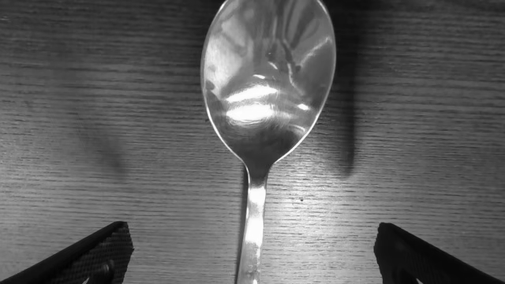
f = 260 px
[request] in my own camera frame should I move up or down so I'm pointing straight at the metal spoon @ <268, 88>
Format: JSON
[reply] {"result": "up"}
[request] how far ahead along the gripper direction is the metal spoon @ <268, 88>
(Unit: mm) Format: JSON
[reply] {"result_mm": 13}
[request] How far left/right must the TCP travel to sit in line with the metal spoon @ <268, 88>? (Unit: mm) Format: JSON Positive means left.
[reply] {"left_mm": -6}
